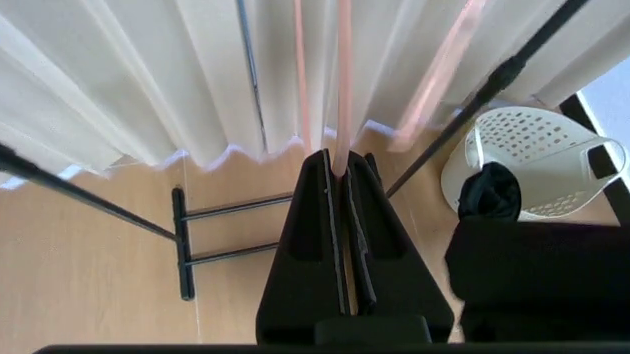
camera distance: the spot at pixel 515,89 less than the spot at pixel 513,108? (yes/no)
no
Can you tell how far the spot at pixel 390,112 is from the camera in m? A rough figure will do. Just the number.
1.26
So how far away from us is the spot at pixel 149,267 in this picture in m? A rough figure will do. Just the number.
1.14
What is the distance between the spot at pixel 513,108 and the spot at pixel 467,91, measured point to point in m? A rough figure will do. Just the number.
0.16
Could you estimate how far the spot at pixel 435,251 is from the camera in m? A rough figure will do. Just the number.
1.21
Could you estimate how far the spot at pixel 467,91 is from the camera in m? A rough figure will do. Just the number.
1.15
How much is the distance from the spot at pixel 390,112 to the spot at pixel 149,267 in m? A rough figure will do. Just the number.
1.05
